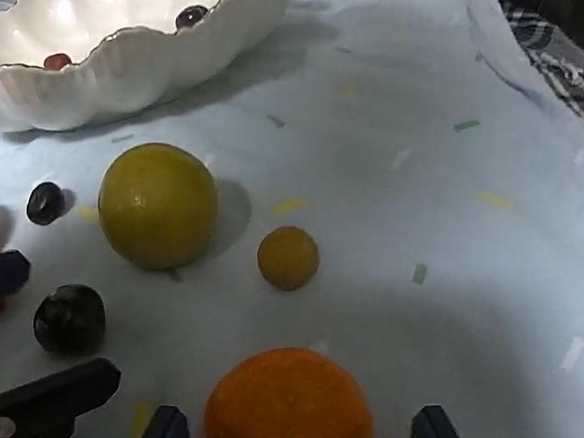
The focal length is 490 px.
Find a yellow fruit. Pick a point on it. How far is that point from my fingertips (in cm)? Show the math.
Where the fingertips would meet: at (303, 417), depth ≈ 12.9 cm
Yellow fruit: at (159, 199), depth ≈ 16.7 cm
Forward = object depth - fingertip depth = 16.7 - 12.9 = 3.8 cm
Right of the fingertips ≈ -5.1 cm
Down from the fingertips ≈ -6.7 cm
Total distance = √(forward² + right² + down²) = √(3.8² + (-5.1)² + (-6.7)²) = 9.2 cm
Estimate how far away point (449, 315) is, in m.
0.169
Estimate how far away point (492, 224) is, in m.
0.194
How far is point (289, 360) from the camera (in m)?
0.128
